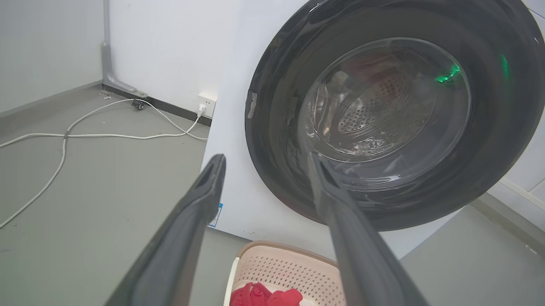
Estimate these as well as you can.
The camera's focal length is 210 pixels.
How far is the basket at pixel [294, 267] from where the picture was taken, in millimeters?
541 millimeters

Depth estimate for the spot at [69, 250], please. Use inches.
19.5 inches

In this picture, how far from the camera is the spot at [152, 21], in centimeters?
90.0 centimeters

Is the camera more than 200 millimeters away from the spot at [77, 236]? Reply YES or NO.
YES

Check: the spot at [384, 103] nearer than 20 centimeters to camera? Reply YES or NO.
NO

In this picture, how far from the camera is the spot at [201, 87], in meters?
1.062 meters

